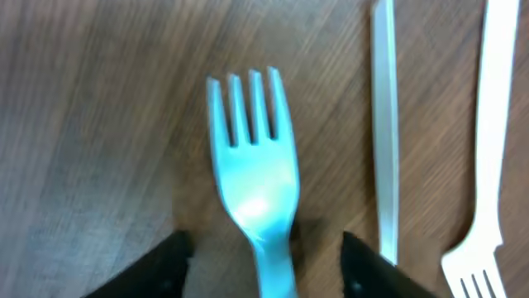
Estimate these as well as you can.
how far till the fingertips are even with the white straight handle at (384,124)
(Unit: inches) 0.7 inches ahead.
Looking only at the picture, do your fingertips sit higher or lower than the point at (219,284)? The fingertips are higher in the picture.
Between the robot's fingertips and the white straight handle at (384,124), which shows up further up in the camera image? In the camera image, the white straight handle at (384,124) appears further up.
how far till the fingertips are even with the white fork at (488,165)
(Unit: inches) 1.1 inches ahead.
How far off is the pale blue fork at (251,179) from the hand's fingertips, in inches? Estimated at 1.1 inches.
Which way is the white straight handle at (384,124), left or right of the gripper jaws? Pretty sure it's right.
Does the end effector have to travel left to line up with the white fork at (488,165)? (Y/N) N.
